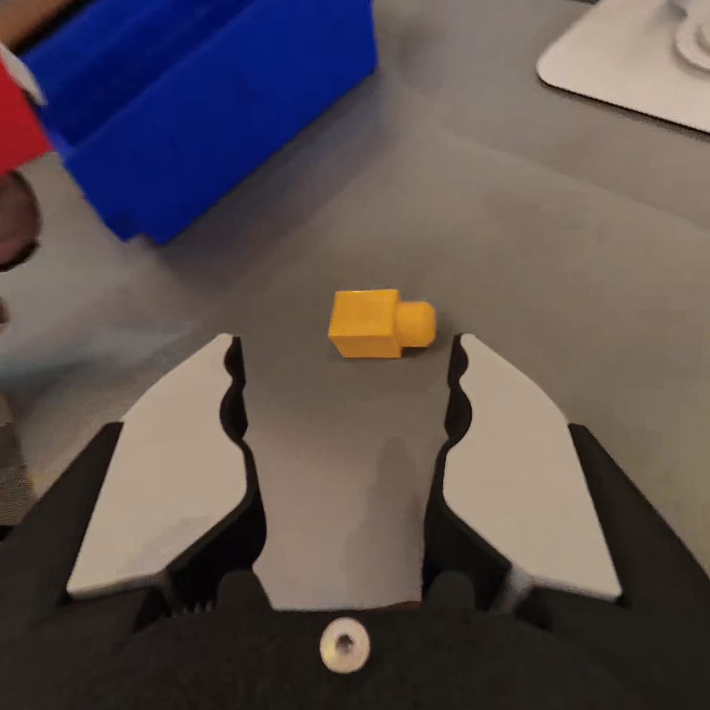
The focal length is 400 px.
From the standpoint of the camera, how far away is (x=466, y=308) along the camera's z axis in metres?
0.256

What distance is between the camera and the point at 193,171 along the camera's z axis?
334 mm

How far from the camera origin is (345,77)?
37.3cm

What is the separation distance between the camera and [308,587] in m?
0.210

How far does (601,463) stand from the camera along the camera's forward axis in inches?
3.13

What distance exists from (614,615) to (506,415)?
0.140 ft

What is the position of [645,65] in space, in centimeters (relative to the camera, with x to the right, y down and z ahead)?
(20.5, -20.4, 29.4)

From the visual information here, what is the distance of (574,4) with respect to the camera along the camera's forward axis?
34.9 cm

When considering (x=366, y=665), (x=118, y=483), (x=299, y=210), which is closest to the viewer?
(x=366, y=665)

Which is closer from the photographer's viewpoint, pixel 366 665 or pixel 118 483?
pixel 366 665

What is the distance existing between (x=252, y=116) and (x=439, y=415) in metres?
0.287

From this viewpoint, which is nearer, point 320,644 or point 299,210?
point 320,644

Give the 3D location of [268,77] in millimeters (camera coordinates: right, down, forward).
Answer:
(-69, -219, 325)

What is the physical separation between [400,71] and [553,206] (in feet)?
0.708

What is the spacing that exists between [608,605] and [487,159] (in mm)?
312

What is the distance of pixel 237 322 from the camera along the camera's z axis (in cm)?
30.4

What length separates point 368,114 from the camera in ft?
1.199

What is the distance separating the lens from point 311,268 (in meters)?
0.307

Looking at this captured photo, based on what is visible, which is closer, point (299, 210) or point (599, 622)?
point (599, 622)

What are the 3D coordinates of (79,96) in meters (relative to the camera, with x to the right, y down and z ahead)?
(-0.280, -0.263, 0.414)

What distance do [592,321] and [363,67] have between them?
0.313 meters

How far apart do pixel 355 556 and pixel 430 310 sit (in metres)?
0.141

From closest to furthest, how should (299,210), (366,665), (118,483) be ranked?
(366,665), (118,483), (299,210)
